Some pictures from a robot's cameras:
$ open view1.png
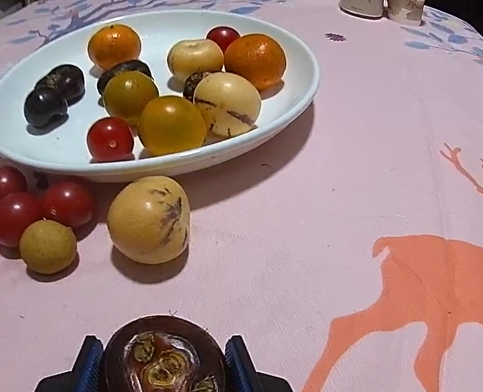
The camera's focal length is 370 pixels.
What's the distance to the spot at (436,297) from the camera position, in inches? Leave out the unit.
6.4
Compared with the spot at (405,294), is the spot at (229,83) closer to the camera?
No.
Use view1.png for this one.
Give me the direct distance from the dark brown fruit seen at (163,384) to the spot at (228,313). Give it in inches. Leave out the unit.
2.5
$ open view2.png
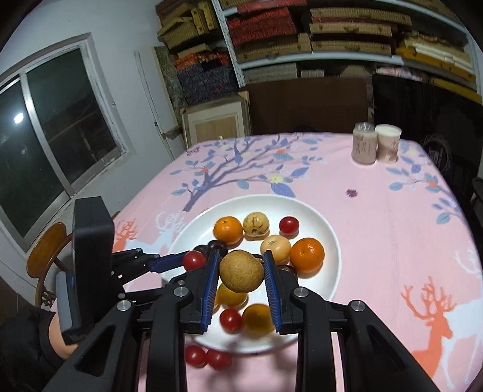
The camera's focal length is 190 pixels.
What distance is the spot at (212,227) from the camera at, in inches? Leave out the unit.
13.3
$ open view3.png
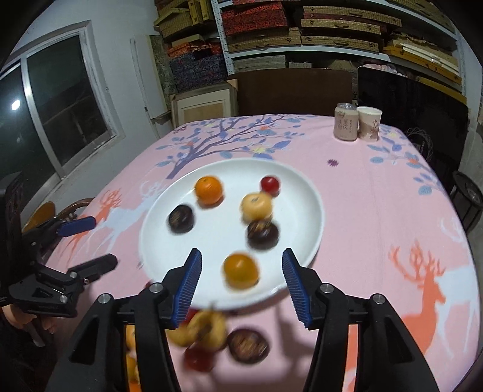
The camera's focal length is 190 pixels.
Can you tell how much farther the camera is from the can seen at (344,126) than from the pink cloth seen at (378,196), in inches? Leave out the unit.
5.0
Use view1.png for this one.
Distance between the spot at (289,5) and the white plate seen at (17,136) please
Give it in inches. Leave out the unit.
16.7
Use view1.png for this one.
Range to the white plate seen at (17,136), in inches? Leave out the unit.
9.2
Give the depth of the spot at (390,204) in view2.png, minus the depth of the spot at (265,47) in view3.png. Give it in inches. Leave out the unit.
-25.5
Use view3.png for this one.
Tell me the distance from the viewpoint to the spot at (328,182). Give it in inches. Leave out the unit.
12.0
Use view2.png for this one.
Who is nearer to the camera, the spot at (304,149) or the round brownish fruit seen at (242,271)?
round brownish fruit seen at (242,271)
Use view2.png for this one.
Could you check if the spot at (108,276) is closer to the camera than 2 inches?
No.
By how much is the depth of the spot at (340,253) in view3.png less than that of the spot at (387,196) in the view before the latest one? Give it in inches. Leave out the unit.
3.8
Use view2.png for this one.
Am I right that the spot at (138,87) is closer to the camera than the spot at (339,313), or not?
No.
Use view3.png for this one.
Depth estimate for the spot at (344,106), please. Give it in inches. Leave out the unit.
14.4
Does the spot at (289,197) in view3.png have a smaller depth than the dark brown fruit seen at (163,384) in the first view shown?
No.
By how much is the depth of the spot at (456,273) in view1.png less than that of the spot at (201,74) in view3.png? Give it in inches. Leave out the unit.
43.5
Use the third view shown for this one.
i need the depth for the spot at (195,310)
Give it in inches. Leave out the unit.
6.5
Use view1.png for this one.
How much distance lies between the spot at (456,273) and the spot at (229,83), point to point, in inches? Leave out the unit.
6.5
